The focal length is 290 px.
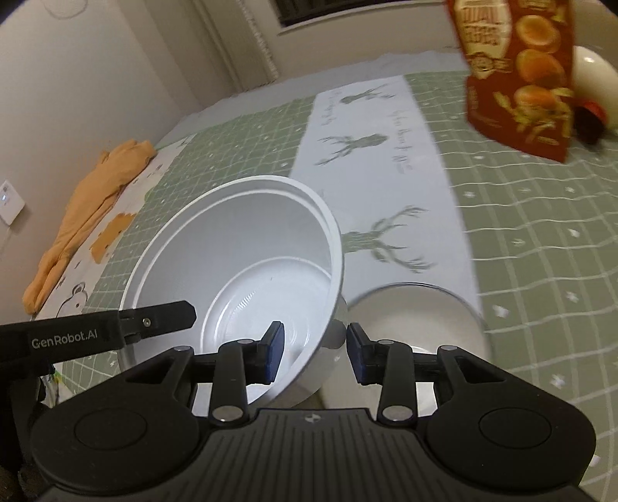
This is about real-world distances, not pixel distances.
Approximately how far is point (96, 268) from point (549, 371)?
980mm

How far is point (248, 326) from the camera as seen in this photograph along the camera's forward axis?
0.523 ft

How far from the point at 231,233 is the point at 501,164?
0.467 metres

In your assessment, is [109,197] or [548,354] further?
[109,197]

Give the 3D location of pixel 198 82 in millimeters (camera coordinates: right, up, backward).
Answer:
(-816, 1274, -1650)

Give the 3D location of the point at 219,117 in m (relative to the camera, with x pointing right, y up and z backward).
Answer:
(-0.416, 0.640, -1.127)

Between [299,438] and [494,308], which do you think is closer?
[299,438]

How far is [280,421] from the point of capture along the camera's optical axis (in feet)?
0.180

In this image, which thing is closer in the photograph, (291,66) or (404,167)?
(404,167)

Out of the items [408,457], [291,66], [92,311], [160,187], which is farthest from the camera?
[291,66]

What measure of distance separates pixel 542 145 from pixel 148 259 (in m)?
0.594

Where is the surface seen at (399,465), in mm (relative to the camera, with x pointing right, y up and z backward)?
(16, -37, -41)

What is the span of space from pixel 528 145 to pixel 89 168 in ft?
5.426

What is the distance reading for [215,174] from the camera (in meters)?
0.712

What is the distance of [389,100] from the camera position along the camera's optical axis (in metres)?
0.668

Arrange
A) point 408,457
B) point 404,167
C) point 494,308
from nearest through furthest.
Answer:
1. point 408,457
2. point 494,308
3. point 404,167

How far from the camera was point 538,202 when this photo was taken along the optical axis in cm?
32.5

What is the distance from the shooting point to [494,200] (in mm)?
358

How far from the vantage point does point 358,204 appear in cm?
44.7

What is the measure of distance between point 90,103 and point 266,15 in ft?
4.539

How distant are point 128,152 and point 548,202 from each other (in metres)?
1.453

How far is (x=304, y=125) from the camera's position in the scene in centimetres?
72.6

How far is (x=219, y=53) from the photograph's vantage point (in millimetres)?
1718
